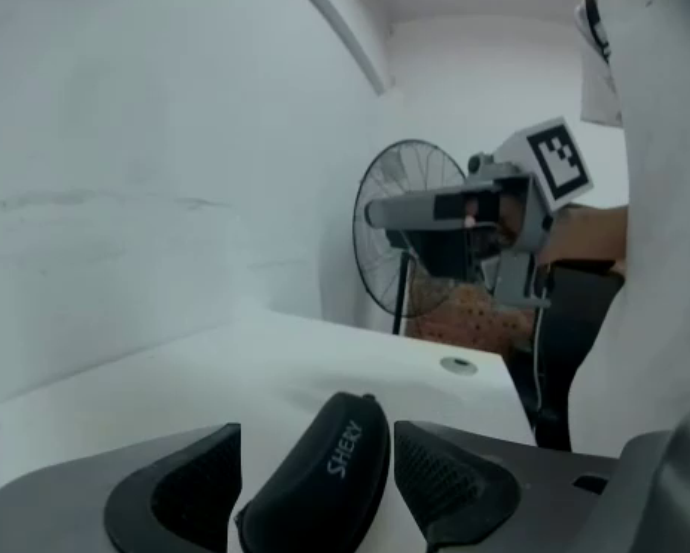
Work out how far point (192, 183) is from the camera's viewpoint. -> 402 mm.
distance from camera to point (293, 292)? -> 747 mm.
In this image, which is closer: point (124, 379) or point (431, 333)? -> Point (124, 379).
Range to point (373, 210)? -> 194 mm.
